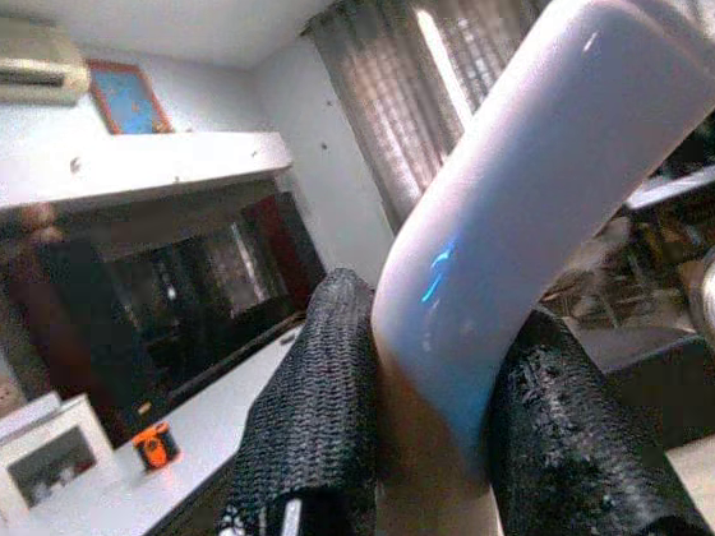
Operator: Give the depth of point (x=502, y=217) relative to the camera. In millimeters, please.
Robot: About 66 mm from the camera.
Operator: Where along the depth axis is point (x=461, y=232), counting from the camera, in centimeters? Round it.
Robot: Close to 7 cm.
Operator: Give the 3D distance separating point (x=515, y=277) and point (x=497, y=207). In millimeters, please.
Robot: Around 9 mm.
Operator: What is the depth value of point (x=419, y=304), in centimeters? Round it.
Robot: The camera is 7 cm from point (x=419, y=304).
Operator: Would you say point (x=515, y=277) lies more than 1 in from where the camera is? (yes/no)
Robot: Yes
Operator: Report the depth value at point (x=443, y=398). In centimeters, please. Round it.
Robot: Looks like 7 cm.
